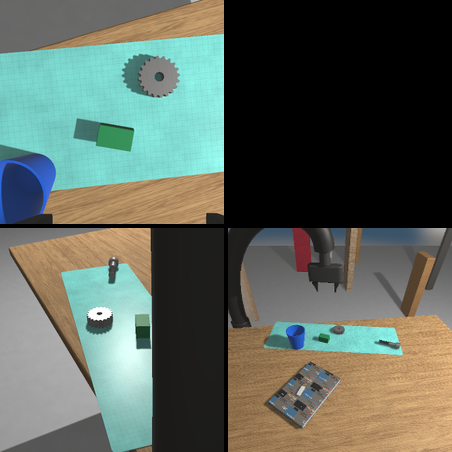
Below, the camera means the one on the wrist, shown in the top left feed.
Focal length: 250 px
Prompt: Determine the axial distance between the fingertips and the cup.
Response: approximately 24.6 cm

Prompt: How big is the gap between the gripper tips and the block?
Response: approximately 23.5 cm

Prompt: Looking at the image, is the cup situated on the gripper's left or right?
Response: left

